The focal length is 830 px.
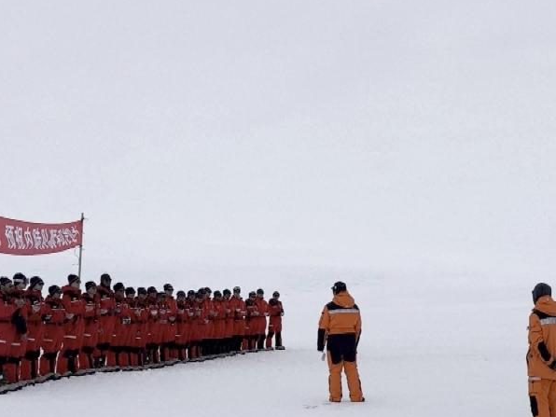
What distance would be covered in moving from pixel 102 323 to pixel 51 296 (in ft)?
5.86

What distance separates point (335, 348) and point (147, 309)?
6.20m

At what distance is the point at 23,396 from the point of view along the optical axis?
12.4 m

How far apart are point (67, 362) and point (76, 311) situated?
1048mm

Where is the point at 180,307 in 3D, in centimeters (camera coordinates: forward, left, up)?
(1886, 216, -221)

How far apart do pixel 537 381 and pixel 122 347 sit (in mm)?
10135

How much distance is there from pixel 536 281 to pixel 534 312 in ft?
194

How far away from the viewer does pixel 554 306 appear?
8.69 meters

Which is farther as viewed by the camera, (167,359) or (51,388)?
(167,359)

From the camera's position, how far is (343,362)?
12165mm

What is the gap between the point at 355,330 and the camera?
479 inches

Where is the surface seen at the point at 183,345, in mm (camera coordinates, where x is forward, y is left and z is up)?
(18997, 2112, -3095)

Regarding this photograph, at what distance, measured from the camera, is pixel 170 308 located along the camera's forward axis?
1824cm

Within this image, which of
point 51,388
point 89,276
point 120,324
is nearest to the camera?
point 51,388

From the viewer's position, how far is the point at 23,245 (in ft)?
60.0

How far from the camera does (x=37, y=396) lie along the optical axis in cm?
1238

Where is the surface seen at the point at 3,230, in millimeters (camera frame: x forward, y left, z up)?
(17361, 5475, -456)

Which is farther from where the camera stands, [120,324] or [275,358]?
[275,358]

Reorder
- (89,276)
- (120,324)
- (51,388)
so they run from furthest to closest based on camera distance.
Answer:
1. (89,276)
2. (120,324)
3. (51,388)

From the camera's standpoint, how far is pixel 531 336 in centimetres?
862

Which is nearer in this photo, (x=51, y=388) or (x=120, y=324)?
(x=51, y=388)

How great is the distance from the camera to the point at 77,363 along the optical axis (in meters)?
15.8

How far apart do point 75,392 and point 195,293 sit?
24.1ft
